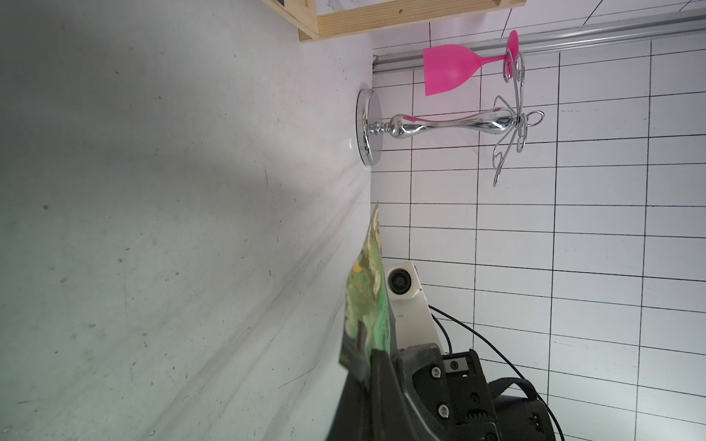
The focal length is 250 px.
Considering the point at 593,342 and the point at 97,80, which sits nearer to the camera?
the point at 97,80

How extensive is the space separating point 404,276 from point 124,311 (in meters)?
0.180

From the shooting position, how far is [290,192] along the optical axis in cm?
27.6

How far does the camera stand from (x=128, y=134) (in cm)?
12.7

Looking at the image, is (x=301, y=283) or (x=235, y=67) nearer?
(x=235, y=67)

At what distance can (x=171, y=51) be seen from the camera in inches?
5.77

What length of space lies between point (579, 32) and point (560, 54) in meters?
0.044

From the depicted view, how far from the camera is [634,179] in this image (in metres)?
0.522

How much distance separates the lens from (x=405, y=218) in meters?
0.659

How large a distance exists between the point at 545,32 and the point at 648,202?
40.5 cm

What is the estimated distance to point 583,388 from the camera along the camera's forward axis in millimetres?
550

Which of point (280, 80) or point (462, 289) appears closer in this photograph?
point (280, 80)

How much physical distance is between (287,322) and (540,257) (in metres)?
0.573

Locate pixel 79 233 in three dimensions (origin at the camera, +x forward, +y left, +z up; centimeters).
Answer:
(11.1, 12.8, -0.5)

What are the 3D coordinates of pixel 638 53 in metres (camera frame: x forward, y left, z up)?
(0.520, -0.578, 0.333)

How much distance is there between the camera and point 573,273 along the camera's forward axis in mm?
554

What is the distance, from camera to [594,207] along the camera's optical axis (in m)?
0.542

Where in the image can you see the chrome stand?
[439,124]
